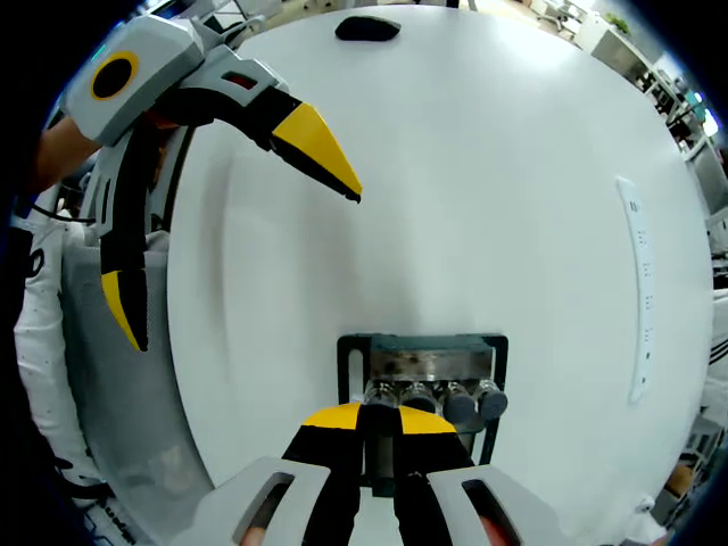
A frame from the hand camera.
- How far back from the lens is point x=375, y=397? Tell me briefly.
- About 0.125 metres from the camera.
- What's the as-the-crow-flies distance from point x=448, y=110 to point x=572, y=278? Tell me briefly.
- Close to 0.208 metres.
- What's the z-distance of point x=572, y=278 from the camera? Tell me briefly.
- Approximately 0.173 metres.
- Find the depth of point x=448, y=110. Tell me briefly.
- 0.190 metres or so.
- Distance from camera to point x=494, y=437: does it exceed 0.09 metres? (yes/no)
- Yes
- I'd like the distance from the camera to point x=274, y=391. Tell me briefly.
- Somewhere near 0.192 metres.
